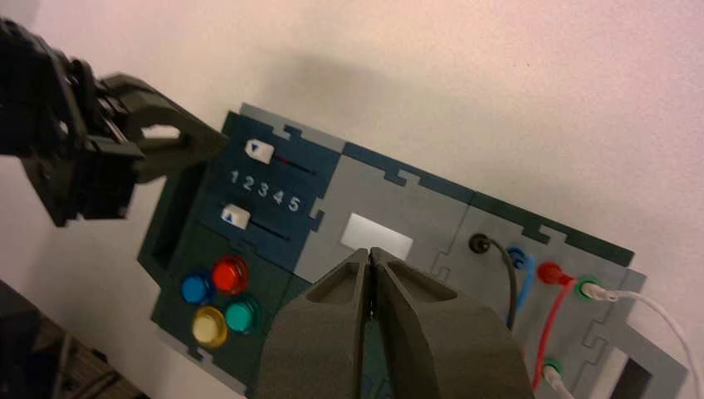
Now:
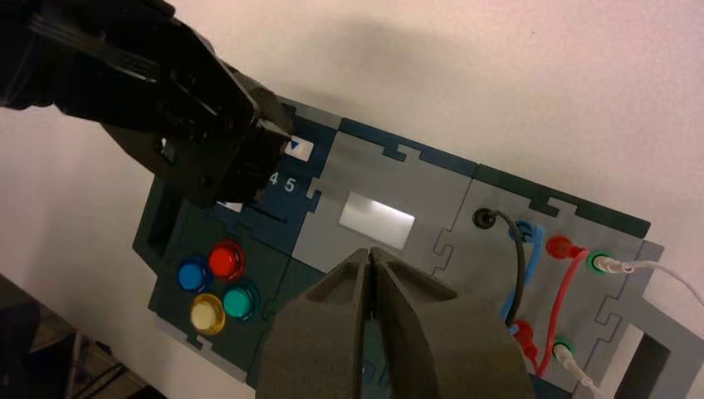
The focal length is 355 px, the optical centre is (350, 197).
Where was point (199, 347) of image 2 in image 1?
[200, 360]
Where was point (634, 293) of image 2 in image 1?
[619, 317]
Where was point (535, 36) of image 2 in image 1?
[530, 68]
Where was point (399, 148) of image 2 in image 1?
[400, 173]
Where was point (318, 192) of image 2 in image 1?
[321, 212]
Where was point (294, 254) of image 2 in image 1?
[296, 271]
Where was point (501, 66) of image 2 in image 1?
[497, 95]
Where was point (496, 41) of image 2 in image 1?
[494, 71]
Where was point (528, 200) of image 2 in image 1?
[521, 227]
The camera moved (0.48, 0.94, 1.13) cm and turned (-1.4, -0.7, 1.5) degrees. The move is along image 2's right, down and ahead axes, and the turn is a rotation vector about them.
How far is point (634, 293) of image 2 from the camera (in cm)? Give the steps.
In image 1: (619, 317)
Lens distortion: small
Without the rotation = (619, 317) rotated by (1.4, 0.7, -1.5) degrees = (627, 301)
Disparity in y = 301 - 293 = 8 px, too small to triangulate
Depth by eye ≈ 19.5 cm
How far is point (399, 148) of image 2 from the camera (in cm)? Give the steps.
In image 1: (400, 173)
Lens distortion: small
Without the rotation = (400, 173) rotated by (1.4, 0.7, -1.5) degrees = (404, 163)
Disparity in y = 163 - 148 = 15 px
Pixels from centre = 163 - 197 = -34 px
Depth = (focal length · move down - pixels from centre · move ahead) / disparity = (355 · 0.94 - (-34) · 1.13) / 15 = (333.7 - (-38.42)) / 15 = 372.12 / 15 = 24.8 cm
